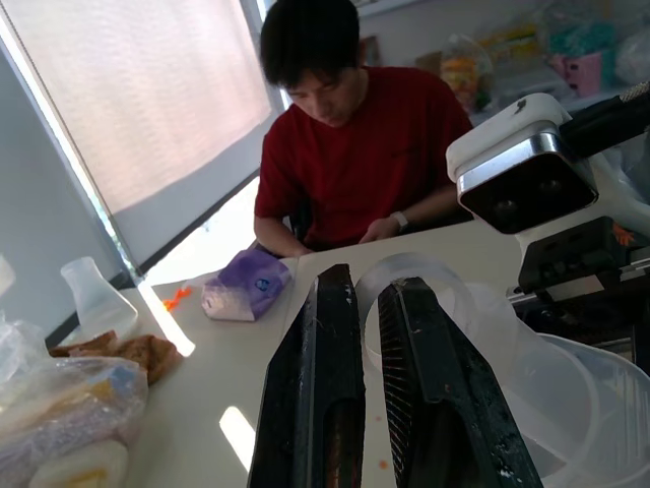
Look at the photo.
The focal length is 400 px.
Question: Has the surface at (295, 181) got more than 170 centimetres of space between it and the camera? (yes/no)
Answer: No

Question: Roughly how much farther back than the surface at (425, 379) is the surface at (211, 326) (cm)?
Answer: 55.2

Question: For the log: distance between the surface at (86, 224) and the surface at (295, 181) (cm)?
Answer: 54.1

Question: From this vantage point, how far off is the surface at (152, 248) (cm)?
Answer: 119.7

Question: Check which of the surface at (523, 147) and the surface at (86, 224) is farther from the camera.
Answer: surface at (86, 224)

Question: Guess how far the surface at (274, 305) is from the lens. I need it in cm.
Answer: 62.7

